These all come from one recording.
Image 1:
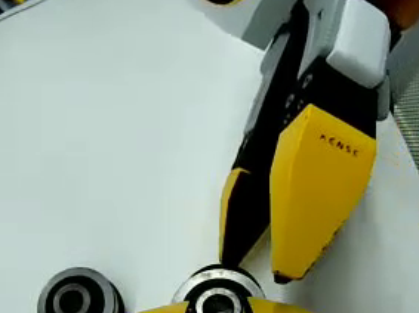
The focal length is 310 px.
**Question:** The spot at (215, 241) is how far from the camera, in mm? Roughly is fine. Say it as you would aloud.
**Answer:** one hundred sixty-seven millimetres

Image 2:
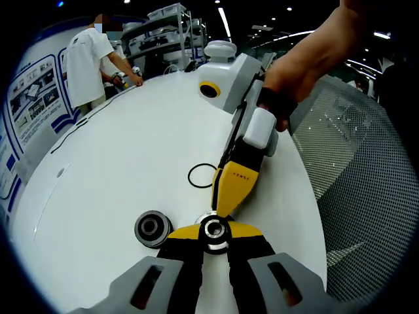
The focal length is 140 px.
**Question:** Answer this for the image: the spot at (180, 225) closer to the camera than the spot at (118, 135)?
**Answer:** yes

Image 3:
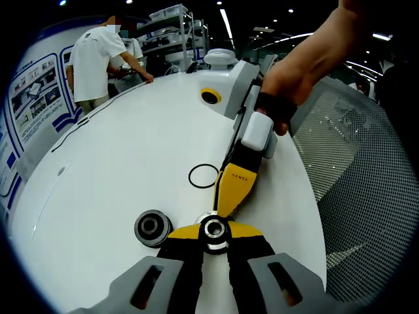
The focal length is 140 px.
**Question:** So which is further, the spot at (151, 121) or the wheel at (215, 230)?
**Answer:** the spot at (151, 121)

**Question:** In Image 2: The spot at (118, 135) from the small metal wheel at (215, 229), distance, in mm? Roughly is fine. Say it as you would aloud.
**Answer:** three hundred forty-five millimetres

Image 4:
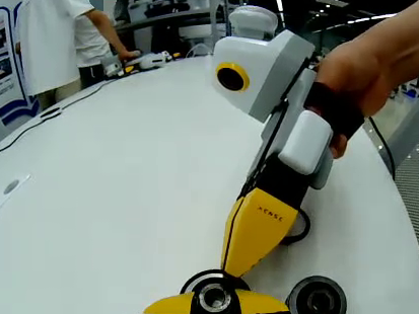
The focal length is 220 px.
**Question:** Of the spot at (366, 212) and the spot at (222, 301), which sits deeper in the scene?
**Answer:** the spot at (366, 212)

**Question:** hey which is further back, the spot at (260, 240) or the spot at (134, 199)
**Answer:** the spot at (134, 199)

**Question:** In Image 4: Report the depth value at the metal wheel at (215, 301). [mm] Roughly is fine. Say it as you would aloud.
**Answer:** one hundred ten millimetres

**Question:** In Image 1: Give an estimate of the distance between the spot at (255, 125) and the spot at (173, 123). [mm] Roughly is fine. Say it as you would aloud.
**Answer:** one hundred three millimetres

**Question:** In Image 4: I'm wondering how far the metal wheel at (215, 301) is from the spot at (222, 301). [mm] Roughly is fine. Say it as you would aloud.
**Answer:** five millimetres

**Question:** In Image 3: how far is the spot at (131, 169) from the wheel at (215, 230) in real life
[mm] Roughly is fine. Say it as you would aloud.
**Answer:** one hundred seventy-four millimetres

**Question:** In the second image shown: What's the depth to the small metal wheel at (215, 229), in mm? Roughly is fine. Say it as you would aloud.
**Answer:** one hundred twenty-five millimetres

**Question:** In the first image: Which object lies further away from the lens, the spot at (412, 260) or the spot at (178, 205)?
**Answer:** the spot at (178, 205)

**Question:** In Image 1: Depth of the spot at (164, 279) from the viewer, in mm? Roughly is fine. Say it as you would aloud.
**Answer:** one hundred fifty-one millimetres

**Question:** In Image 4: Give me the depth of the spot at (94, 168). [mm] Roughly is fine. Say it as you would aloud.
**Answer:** two hundred seventy-seven millimetres

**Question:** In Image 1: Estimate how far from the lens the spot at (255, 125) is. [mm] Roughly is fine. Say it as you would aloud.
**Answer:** one hundred sixty-six millimetres

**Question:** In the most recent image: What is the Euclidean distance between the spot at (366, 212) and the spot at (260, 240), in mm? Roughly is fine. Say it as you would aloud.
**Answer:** one hundred fifty-nine millimetres

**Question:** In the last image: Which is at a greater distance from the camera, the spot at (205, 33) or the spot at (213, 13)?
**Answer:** the spot at (205, 33)

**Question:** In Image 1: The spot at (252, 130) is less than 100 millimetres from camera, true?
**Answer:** no

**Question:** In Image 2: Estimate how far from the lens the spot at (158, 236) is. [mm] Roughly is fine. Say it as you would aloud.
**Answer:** one hundred fourteen millimetres

